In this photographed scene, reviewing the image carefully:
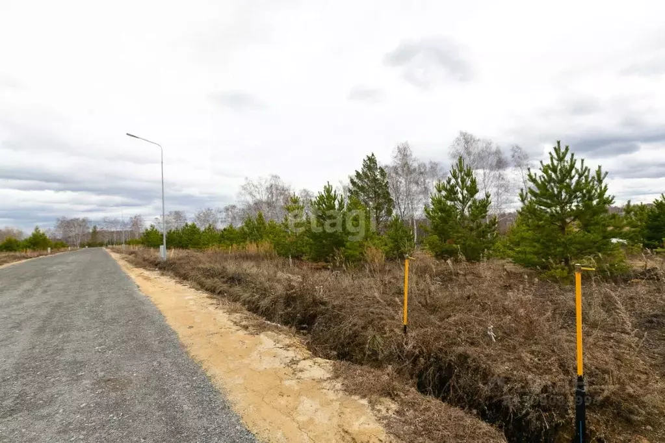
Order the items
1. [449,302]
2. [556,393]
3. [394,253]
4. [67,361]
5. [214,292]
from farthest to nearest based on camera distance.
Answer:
[394,253] > [214,292] > [449,302] > [67,361] > [556,393]

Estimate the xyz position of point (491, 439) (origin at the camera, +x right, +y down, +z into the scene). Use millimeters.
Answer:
(1360, 1862, 2736)

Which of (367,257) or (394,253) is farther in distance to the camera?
(394,253)

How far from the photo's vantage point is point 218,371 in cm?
415

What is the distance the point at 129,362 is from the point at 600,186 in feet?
40.2

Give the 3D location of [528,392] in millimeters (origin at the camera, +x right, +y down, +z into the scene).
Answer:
(2045, 1790, 3350)

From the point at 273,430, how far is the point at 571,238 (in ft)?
33.2

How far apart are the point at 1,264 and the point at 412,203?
34658 millimetres

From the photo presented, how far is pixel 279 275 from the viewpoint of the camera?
9305 mm

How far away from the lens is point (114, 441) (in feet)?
8.99

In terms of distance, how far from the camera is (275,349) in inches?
193

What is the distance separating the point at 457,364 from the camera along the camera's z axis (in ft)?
13.2

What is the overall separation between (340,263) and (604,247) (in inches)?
354

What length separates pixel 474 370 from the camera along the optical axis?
387 cm

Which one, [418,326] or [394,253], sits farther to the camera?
[394,253]

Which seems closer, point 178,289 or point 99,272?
point 178,289

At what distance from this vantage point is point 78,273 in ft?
53.1

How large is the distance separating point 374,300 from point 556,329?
112 inches

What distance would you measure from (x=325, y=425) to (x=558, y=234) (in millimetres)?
10063

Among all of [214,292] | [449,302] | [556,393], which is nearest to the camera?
[556,393]

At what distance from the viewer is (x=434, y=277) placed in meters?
10.1

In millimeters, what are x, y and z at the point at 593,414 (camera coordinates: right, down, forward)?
(2559, 1892, 3146)

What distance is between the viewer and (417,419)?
2.98 metres
